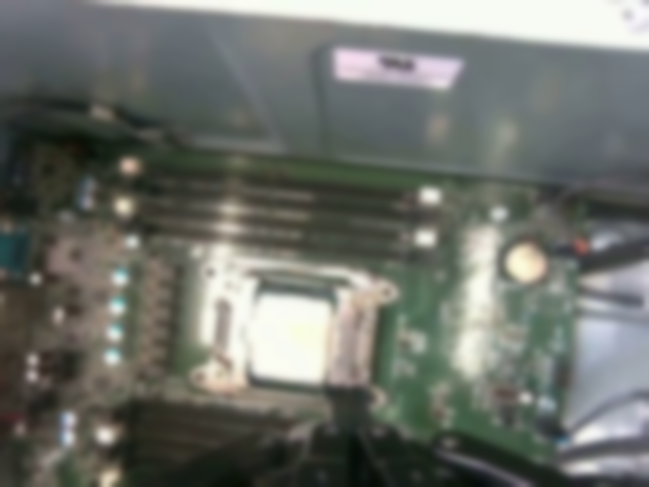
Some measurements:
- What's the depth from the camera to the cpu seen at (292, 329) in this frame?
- About 205 mm
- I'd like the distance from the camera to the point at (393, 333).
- About 211 mm
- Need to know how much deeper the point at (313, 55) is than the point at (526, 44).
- About 34 mm
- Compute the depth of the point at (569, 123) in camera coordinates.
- About 120 mm
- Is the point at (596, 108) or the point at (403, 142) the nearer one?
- The point at (596, 108)
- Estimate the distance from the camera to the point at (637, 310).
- About 220 mm
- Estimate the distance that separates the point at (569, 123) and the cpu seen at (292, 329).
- About 146 mm
